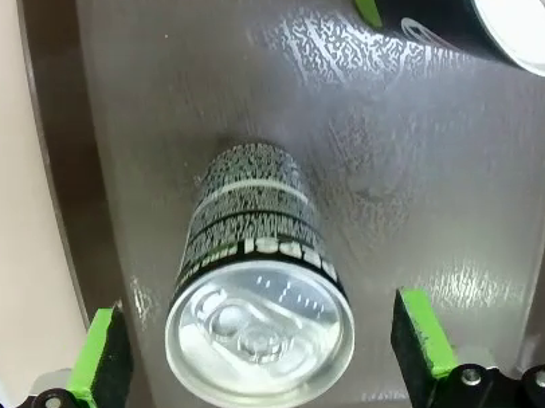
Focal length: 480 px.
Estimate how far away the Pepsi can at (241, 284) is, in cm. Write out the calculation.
Real span ≈ 4.5 cm
Edges: (168, 311), (324, 255)
Span in pixels = √((324 - 168)² + (311 - 255)²) = 166 px
Distance = focal length × real span / span in pixels = 480 × 4.5 / 166 = 13.0 cm
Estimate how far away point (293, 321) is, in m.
0.126
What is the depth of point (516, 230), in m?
0.253
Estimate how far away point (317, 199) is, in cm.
23.9
